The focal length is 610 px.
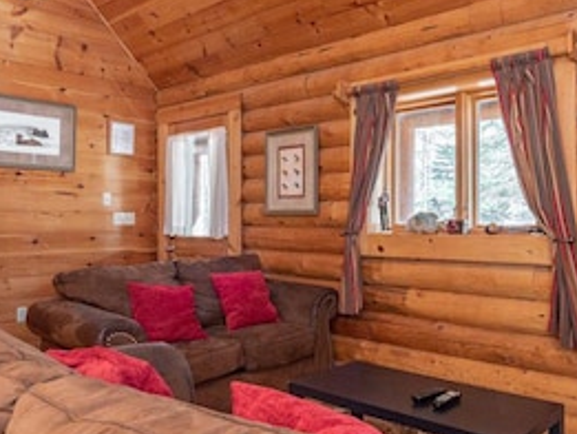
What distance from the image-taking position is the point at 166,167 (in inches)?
224

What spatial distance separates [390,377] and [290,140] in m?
2.27

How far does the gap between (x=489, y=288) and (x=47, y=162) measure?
354 centimetres

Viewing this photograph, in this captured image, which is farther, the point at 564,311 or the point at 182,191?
the point at 182,191

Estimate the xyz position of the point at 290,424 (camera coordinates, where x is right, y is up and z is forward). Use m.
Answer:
(0.01, -0.42, 1.25)

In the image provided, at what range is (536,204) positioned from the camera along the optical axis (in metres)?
3.29

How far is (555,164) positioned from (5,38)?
4113 millimetres

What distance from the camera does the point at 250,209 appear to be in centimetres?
510

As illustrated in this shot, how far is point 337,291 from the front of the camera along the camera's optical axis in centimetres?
430

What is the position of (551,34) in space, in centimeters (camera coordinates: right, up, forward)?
(146, 100, 324)

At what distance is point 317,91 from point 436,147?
3.46ft

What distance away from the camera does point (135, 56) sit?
559 cm

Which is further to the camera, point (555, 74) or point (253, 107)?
point (253, 107)

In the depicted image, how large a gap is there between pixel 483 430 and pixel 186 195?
154 inches

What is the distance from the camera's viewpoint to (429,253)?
3861 millimetres

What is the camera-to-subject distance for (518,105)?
11.0ft

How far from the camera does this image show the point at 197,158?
5608 mm

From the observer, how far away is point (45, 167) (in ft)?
16.4

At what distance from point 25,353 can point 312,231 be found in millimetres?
3211

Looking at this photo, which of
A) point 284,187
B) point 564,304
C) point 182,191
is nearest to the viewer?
point 564,304

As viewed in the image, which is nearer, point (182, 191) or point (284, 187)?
point (284, 187)

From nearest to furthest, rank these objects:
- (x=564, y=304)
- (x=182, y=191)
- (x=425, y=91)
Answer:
(x=564, y=304) → (x=425, y=91) → (x=182, y=191)

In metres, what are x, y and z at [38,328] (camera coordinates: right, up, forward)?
(-1.61, -0.73, 4.10)
